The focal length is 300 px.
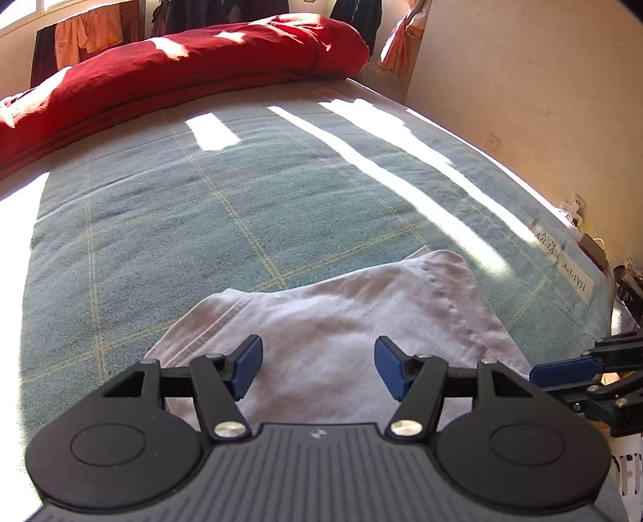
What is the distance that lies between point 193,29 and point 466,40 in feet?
4.552

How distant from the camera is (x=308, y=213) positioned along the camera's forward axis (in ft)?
1.029

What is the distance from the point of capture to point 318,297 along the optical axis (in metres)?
0.219

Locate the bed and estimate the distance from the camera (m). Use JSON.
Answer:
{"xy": [161, 225], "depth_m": 0.282}

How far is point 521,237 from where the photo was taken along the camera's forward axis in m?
0.366

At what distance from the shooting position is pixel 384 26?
1.516 metres

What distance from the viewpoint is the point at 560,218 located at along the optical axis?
0.477 m

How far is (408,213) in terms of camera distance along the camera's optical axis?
1.111 ft

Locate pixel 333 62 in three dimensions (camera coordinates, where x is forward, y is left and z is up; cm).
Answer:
(69.8, -4.2, 59.1)

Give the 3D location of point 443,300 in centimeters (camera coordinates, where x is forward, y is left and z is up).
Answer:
(23.1, -10.2, -2.3)

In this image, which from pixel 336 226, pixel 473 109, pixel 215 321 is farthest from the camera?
pixel 473 109

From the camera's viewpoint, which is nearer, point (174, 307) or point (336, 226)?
point (174, 307)

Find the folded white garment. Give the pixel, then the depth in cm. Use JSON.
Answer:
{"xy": [342, 321], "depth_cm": 20.0}

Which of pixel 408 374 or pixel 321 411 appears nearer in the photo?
pixel 408 374

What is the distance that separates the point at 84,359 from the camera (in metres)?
0.174

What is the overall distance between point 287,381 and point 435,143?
1.820 ft

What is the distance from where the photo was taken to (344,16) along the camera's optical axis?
150.0cm

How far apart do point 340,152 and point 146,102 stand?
0.441m

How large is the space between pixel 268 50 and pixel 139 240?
0.607 m
